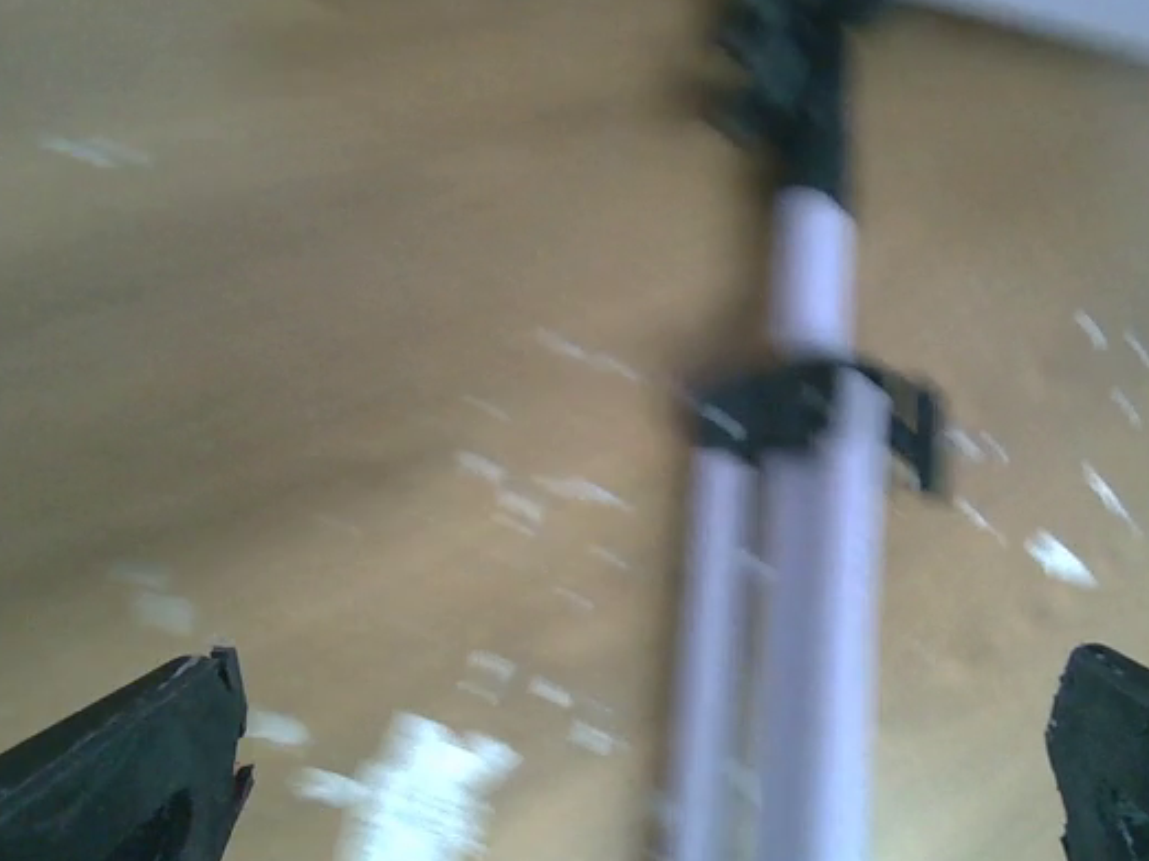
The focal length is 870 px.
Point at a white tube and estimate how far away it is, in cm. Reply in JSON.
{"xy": [815, 232], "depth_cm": 26.3}
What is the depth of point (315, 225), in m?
0.24
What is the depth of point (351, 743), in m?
0.21
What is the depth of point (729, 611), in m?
0.24
